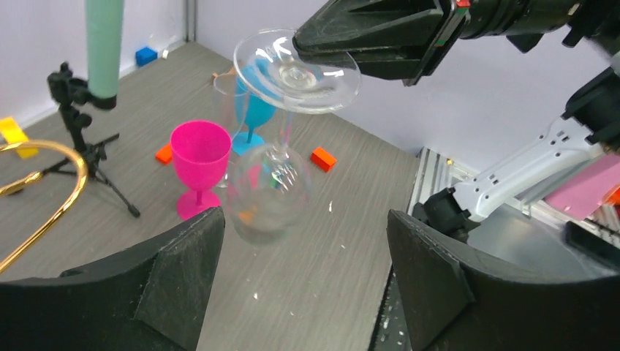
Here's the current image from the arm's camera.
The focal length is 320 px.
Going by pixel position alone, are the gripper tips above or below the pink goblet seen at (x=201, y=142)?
The gripper tips appear below the pink goblet seen at (x=201, y=142) in the picture.
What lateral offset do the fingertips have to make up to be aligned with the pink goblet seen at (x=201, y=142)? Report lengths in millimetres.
Something like 160 millimeters to the left.
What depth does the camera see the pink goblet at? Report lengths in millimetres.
478 millimeters, roughly.
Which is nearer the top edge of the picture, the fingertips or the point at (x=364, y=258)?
The fingertips are nearer the top of the picture than the point at (x=364, y=258).
